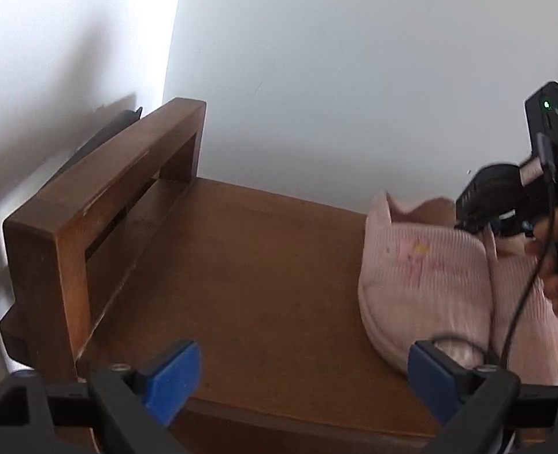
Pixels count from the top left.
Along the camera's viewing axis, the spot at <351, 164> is 23.0 inches out.
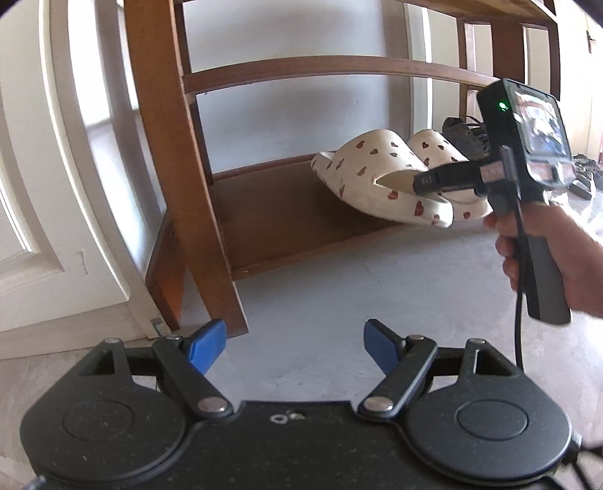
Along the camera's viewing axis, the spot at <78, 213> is 8.5 inches out.
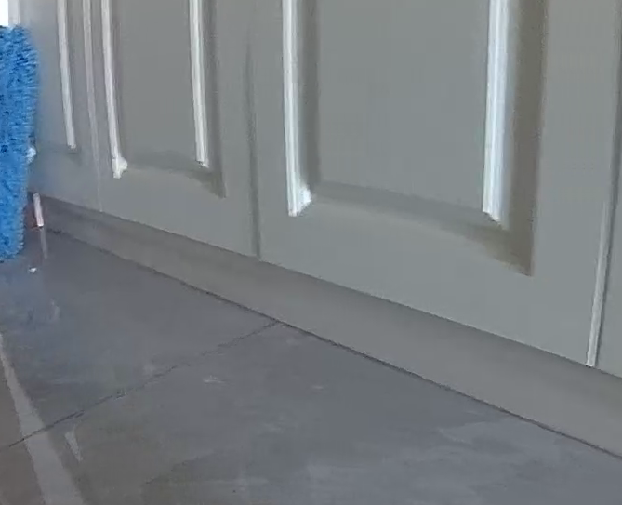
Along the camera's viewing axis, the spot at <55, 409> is 26.4 inches out.
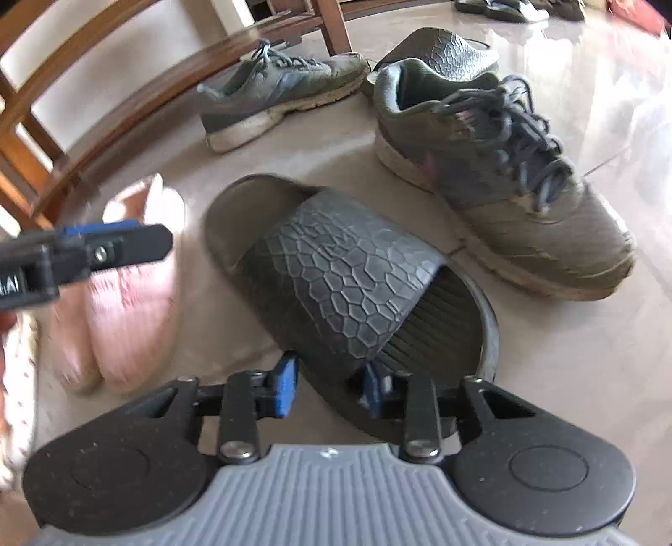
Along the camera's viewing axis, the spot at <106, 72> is 20.2 inches out.
